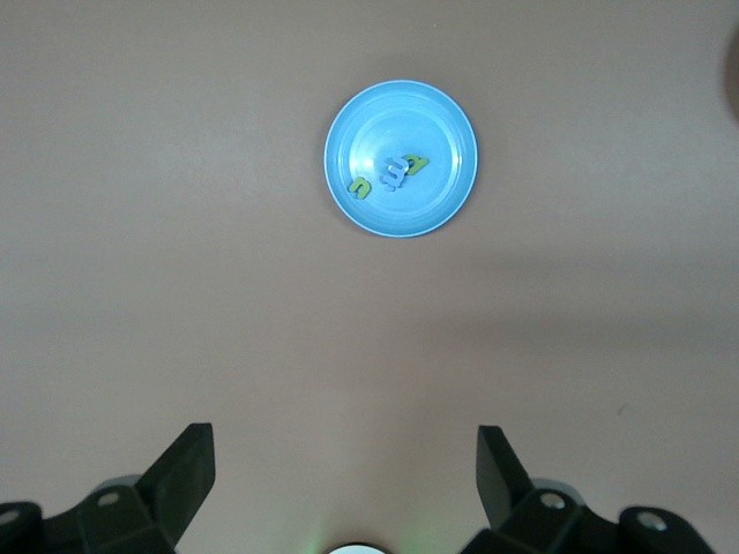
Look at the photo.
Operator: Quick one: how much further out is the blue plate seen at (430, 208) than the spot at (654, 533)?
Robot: Approximately 20 inches.
